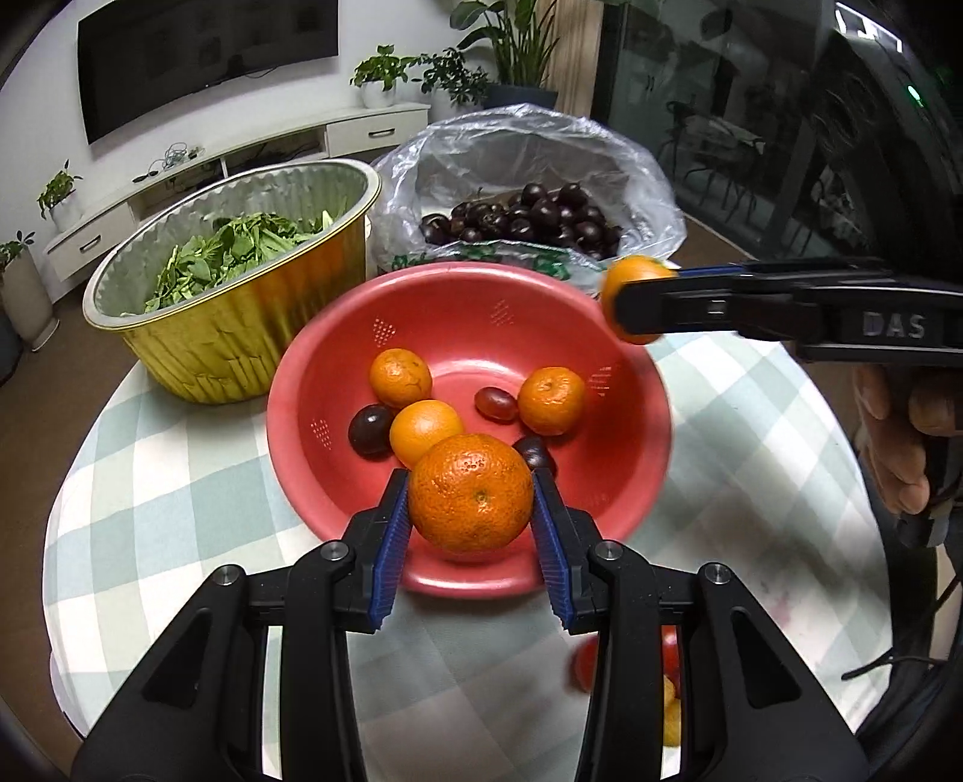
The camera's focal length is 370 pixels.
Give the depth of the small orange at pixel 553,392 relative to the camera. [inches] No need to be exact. 8 in
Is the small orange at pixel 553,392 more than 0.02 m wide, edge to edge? Yes
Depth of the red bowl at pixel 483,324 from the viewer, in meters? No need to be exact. 0.24 m
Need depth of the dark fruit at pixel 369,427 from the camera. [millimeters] 187 mm
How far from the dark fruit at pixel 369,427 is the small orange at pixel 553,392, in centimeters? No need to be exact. 10 cm
